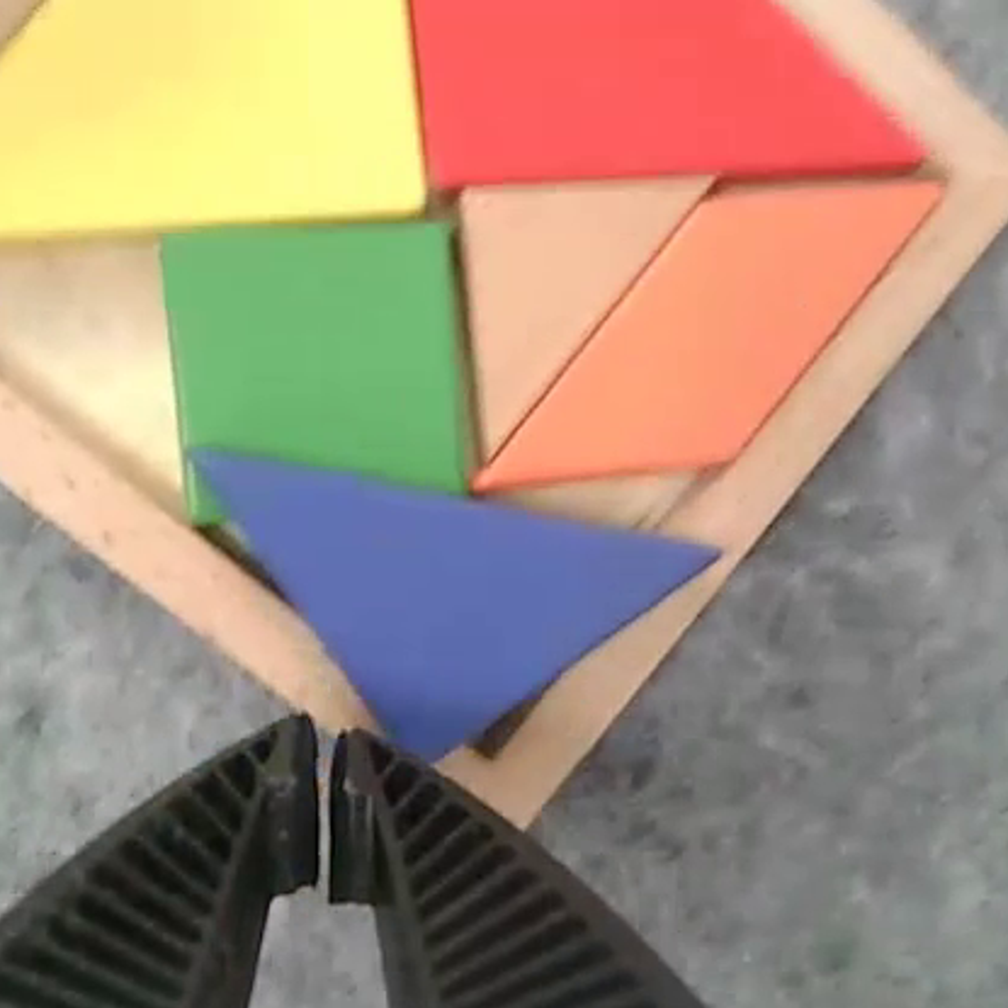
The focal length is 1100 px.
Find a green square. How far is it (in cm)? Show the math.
Location: (312, 355)
Opposite edges: (175, 381), (464, 348)
Apparent size = √((464 - 175)² + (381 - 348)²) = 291 px
Actual size ≈ 3.7 cm
Distance = focal length × actual size / apparent size = 1100 × 3.7 / 291 = 14.0 cm
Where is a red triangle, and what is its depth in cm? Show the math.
Location: (630, 86)
Opposite edges: (421, 96), (848, 78)
Apparent size = √((848 - 421)² + (96 - 78)²) = 427 px
Actual size ≈ 5.7 cm
Distance = focal length × actual size / apparent size = 1100 × 5.7 / 427 = 14.7 cm
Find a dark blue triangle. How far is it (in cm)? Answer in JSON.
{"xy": [450, 596], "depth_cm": 13.9}
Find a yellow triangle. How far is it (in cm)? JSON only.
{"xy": [180, 125], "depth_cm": 13.4}
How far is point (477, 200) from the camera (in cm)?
14.0
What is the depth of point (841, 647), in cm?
16.0
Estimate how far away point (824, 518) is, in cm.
15.8
